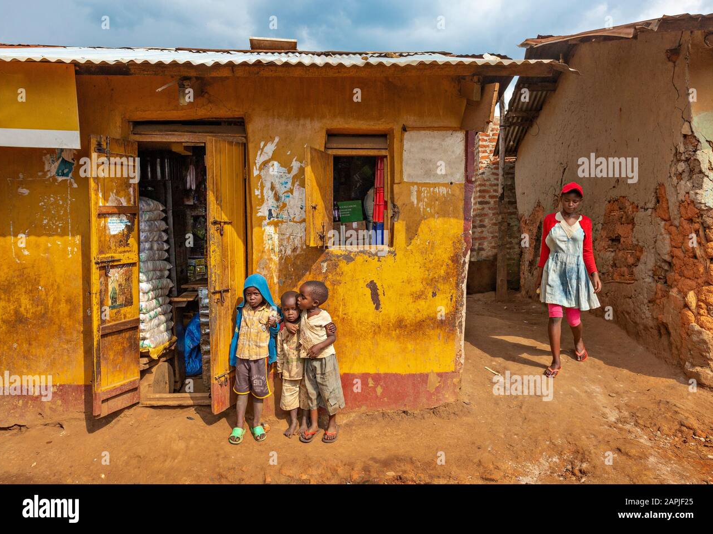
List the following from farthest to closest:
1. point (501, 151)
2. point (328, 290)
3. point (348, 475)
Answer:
point (501, 151), point (328, 290), point (348, 475)

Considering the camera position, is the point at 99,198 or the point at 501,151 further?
the point at 501,151

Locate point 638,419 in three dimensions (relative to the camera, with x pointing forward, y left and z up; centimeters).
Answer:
(384, -254, -138)

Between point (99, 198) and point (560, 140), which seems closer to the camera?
point (99, 198)

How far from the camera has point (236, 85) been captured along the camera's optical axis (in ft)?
13.0

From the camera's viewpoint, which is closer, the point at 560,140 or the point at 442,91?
the point at 442,91

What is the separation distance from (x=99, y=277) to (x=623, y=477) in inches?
180

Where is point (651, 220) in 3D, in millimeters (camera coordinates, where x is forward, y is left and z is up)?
(4693, -3242, 514)

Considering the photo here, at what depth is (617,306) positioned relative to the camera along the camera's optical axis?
207 inches

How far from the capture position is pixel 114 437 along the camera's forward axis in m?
3.94

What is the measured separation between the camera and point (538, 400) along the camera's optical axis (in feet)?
13.7

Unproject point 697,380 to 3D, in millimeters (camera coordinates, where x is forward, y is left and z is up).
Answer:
(4138, -3310, -1099)

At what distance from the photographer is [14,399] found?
4.15m

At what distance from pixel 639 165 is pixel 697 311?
1.75 metres

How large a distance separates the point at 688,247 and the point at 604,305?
1479mm

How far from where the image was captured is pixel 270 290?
13.2ft

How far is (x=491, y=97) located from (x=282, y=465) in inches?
146

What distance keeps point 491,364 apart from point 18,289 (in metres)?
4.88

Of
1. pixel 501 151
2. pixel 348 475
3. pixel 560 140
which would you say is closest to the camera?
pixel 348 475

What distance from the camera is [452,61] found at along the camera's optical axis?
350 centimetres

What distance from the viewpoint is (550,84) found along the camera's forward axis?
7.12 meters

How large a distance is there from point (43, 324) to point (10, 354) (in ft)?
1.43

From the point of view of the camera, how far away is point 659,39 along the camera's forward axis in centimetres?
446
